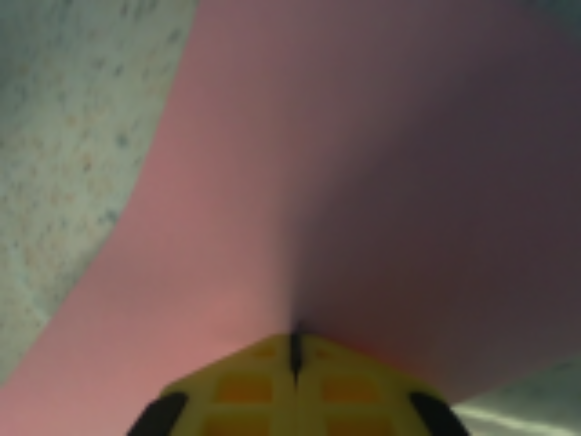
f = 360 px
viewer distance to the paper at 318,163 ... 7.3 cm
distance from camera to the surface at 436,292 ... 7.2 cm
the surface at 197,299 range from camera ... 10.5 cm
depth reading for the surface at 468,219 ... 6.4 cm
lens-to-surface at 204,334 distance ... 11.0 cm
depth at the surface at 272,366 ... 7.2 cm
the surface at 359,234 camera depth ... 7.5 cm
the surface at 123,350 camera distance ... 13.7 cm
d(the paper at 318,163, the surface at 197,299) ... 5.8 cm
